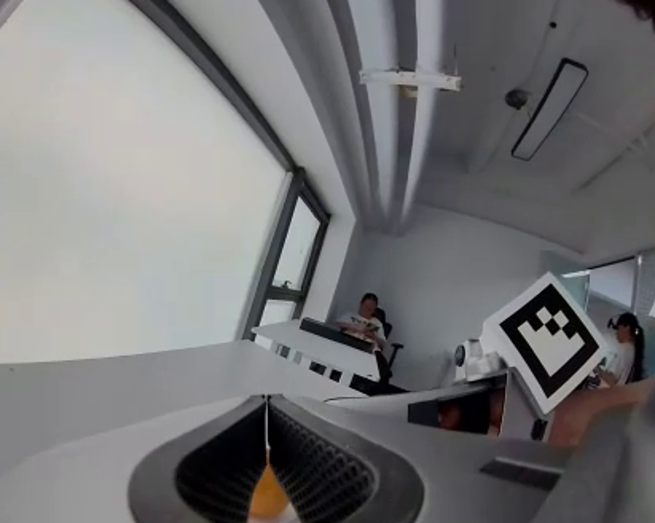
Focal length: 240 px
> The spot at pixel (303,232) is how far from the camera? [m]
2.007 m
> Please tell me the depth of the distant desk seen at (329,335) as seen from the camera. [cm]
135.1 cm
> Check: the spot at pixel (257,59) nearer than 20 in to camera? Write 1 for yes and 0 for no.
0
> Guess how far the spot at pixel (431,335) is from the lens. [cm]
284.9 cm
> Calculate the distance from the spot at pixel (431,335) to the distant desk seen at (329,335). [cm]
200.4 cm
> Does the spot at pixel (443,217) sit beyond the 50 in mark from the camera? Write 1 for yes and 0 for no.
1
